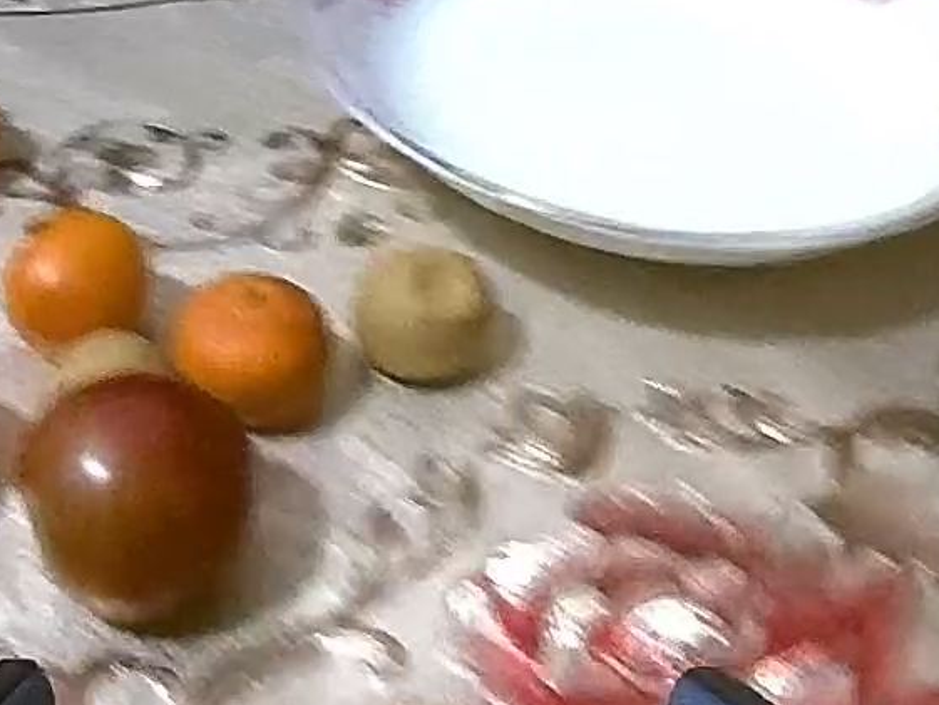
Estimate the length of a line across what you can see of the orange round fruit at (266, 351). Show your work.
Actual span ≈ 3.3 cm
Edge pixels: (192, 294), (323, 395)
Span in the image = √((323 − 192)² + (395 − 294)²) = 165 px
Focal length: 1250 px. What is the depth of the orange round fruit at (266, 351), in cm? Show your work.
Depth = focal length × actual span ÷ span in the image = 1250 × 3.3 ÷ 165 = 25.0 cm
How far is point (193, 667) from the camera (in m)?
0.21
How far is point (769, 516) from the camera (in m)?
0.23
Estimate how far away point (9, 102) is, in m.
0.33
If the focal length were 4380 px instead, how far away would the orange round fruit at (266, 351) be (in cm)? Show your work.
Depth = focal length × actual span ÷ span in the image = 4380 × 3.3 ÷ 165 = 87.6 cm
